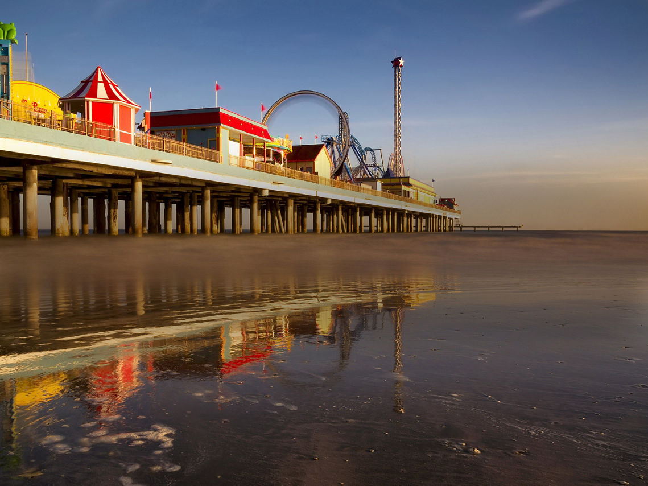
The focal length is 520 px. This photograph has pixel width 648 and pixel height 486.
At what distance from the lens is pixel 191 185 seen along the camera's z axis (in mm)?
36161

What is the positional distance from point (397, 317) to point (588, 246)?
28983 millimetres

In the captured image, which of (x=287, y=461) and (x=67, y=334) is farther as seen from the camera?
(x=67, y=334)

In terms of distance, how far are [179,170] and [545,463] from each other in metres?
29.4

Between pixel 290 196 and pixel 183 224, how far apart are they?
39.8 feet

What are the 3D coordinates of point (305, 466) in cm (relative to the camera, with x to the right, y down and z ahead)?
(-9, 105, 245)

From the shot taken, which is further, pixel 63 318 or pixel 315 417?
pixel 63 318

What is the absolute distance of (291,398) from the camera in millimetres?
3439

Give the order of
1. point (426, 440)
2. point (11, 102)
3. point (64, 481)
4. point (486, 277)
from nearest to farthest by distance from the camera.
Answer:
point (64, 481), point (426, 440), point (486, 277), point (11, 102)

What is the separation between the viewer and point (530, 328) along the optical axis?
6.09 metres

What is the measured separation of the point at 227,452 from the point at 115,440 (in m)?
0.63

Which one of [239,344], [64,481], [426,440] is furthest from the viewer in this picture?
[239,344]

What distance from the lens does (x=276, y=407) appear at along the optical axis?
3244 millimetres

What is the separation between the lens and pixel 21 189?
4161 cm

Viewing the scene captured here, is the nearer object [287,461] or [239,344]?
[287,461]

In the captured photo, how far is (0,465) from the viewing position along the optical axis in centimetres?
246

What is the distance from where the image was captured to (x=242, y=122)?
1676 inches

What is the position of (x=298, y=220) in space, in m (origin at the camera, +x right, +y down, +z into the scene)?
(-3.24, -2.91, 67.46)

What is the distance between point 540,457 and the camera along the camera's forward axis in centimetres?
254

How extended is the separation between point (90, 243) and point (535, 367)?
19.3 m

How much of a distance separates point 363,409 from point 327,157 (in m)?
68.1

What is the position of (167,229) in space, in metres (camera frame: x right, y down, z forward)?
(-14.47, -1.24, 48.23)

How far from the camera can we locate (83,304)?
25.9ft
